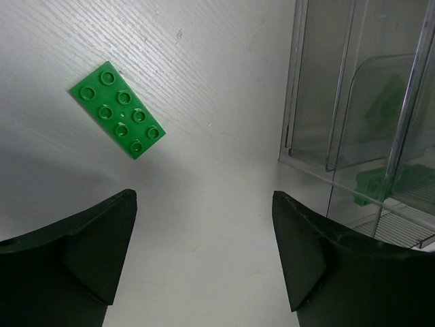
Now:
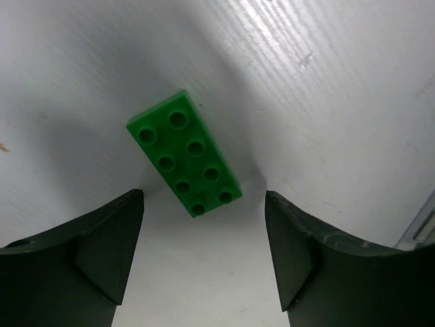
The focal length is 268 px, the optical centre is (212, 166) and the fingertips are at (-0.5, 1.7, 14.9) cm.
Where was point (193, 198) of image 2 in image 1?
[130, 140]
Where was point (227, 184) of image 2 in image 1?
[153, 124]
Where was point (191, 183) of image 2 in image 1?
[126, 126]
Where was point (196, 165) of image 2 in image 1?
[127, 112]
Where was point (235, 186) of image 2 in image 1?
[159, 124]
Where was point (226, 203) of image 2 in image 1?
[156, 138]
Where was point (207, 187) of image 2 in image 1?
[139, 128]
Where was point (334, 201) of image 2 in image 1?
[229, 131]
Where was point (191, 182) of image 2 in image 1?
[126, 126]
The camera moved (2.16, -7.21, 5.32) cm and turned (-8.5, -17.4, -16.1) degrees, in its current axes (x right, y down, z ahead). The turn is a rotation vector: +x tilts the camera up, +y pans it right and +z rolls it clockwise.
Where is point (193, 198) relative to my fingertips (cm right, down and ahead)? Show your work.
In image 1: (130, 140)
Lens distortion: small
Corrected for the turn = (130, 140) rotated by (8.5, 17.4, 16.1) degrees = (228, 91)
Parallax in y = 91 - 198 = -107 px
Pixels from centre = 91 - 166 = -75 px
Depth = (focal length * move down - pixels from centre * move ahead) / parallax = (268 * (-7.21) - (-75) * 5.32) / (-107) = (-1932.28 - (-399)) / (-107) = -1533.28 / (-107) = 14.3 cm
Right of the camera = (x - centre x) * depth / focal length = (193 - 212) * 14.3 / 268 = -1.0 cm
Down from the camera = (y - centre y) * depth / focal length = (198 - 166) * 14.3 / 268 = 1.7 cm
Offset = (right, down, depth) - fingertips = (-1.0, 1.7, 14.3) - (-0.5, 1.7, 14.9) = (-0.5, 0.0, -0.6) cm
Would closing now pinch that exact spot? yes
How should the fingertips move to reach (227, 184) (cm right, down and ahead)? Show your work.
In image 1: (153, 124)
Lens distortion: small
Corrected for the turn = (153, 124) rotated by (8.5, 17.4, 16.1) degrees = (254, 79)
Parallax in y = 79 - 184 = -105 px
Pixels from centre = 79 - 166 = -87 px
Depth = (focal length * move down - pixels from centre * move ahead) / parallax = (268 * (-7.21) - (-87) * 5.32) / (-105) = (-1932.28 - (-462.84)) / (-105) = -1469.44 / (-105) = 14.0 cm
Right of the camera = (x - centre x) * depth / focal length = (227 - 212) * 14.0 / 268 = 0.8 cm
Down from the camera = (y - centre y) * depth / focal length = (184 - 166) * 14.0 / 268 = 0.9 cm
Offset = (right, down, depth) - fingertips = (0.8, 0.9, 14.0) - (-0.5, 1.7, 14.9) = (1.3, -0.8, -0.9) cm
Would closing now pinch that exact spot? maybe
